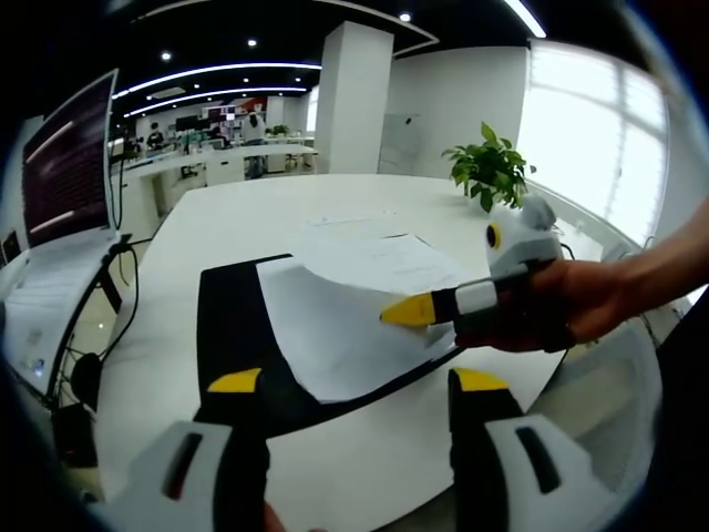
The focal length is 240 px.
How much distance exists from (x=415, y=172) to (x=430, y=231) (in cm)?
290.0

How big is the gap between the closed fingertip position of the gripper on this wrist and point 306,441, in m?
0.134

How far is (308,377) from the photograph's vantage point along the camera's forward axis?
0.233m

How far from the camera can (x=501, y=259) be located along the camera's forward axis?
0.192 meters

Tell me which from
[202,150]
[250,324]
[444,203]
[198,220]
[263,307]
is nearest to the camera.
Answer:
[250,324]

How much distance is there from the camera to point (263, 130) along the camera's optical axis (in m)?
3.706

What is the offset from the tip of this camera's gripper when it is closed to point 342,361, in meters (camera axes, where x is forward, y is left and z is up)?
(0.138, 0.020, -0.053)

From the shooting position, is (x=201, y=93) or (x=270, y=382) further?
(x=201, y=93)

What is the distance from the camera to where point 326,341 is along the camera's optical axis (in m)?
0.278

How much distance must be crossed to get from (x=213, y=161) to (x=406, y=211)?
2.049 meters

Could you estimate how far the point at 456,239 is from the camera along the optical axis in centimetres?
59.7

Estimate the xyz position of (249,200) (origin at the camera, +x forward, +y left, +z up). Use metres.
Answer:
(0.721, 0.370, 0.225)

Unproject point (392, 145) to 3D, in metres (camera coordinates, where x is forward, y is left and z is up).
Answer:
(3.327, -0.560, 1.898)

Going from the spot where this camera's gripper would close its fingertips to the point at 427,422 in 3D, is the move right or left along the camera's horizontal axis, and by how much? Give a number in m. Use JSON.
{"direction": "right", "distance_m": 0.070}

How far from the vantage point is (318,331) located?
290mm

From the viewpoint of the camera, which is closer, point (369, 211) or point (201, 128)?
point (369, 211)

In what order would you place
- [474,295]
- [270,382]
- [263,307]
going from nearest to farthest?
1. [474,295]
2. [270,382]
3. [263,307]

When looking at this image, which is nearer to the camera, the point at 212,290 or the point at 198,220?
the point at 212,290

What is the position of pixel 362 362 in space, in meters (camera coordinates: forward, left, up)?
(0.254, -0.006, -0.113)

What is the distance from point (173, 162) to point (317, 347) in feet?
9.397

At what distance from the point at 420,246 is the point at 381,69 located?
3.025 metres

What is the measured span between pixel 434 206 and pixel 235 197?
0.752 meters

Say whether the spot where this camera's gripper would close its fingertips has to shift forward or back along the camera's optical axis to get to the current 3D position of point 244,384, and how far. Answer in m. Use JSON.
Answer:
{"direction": "back", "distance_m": 0.032}

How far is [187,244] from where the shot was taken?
44.5 cm

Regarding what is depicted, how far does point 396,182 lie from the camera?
3.756 feet

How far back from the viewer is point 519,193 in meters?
0.789

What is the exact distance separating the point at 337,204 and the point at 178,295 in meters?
0.547
